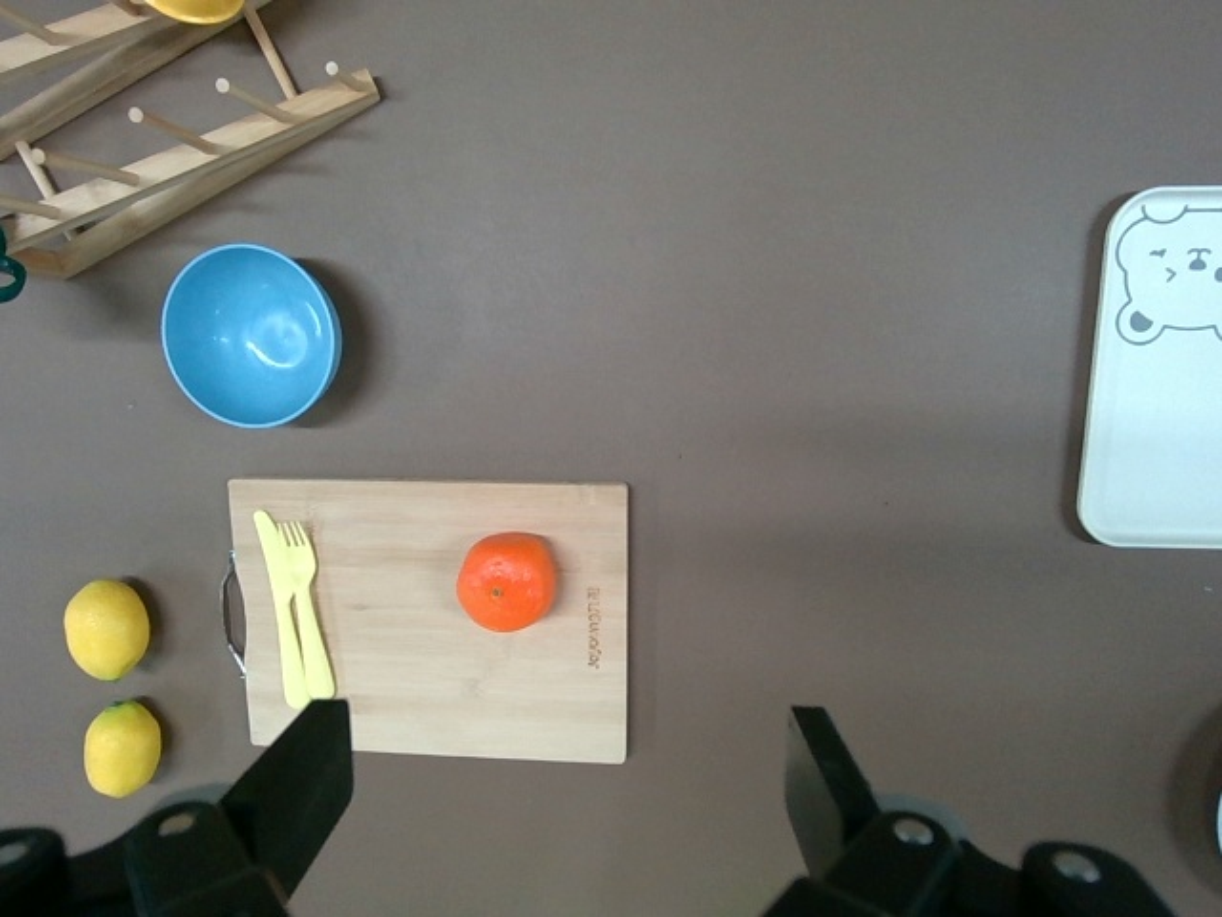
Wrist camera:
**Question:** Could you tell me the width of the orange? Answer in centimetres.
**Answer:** That'd be about 7.2 cm.

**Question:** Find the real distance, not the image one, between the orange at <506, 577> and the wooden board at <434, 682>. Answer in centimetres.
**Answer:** Somewhere around 14.8 cm.

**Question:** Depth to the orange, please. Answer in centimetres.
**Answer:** About 54.3 cm.

